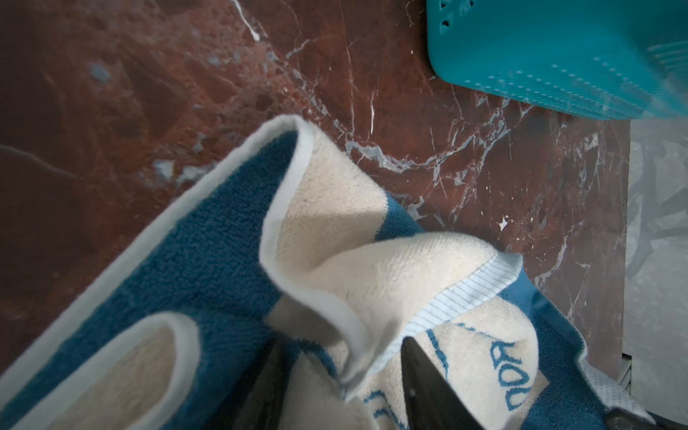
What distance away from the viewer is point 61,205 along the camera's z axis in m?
0.070

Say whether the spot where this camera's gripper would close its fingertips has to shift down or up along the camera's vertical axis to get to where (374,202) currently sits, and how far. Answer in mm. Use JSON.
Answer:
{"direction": "up", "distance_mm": 55}

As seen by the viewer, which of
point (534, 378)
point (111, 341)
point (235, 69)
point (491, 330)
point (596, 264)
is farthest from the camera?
point (596, 264)

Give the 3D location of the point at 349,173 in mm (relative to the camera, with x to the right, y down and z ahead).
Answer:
(3, -15, 95)

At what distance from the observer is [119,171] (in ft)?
0.250

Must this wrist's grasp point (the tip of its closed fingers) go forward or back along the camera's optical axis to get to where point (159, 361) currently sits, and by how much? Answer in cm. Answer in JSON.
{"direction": "back", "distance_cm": 2.5}

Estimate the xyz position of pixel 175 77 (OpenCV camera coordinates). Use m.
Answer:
(-0.057, -0.044, 0.083)

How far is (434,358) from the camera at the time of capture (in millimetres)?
149

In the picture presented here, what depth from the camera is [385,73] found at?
5.07 inches

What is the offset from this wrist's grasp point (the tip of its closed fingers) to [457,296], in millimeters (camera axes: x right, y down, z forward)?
(60, -11, 30)

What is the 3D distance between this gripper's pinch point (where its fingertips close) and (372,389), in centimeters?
4.6

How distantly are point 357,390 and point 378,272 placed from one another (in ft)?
0.125

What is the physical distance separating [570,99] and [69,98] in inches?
10.33

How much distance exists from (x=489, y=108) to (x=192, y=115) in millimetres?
194

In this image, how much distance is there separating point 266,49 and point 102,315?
0.336ft

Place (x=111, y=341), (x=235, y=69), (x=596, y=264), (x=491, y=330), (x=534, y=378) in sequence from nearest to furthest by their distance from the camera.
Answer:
(x=111, y=341)
(x=235, y=69)
(x=491, y=330)
(x=534, y=378)
(x=596, y=264)

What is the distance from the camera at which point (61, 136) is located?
0.070m

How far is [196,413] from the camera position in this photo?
0.069 m

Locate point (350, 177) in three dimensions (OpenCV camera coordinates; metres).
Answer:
(0.003, -0.014, 0.095)

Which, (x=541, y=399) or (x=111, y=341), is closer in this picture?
(x=111, y=341)

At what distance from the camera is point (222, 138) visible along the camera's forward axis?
9.1 centimetres

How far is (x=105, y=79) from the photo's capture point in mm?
74

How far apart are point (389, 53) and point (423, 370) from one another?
13.7 centimetres

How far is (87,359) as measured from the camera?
69mm

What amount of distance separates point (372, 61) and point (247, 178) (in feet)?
0.286

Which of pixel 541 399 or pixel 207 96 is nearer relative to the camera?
pixel 207 96

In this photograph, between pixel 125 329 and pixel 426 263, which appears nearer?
pixel 125 329
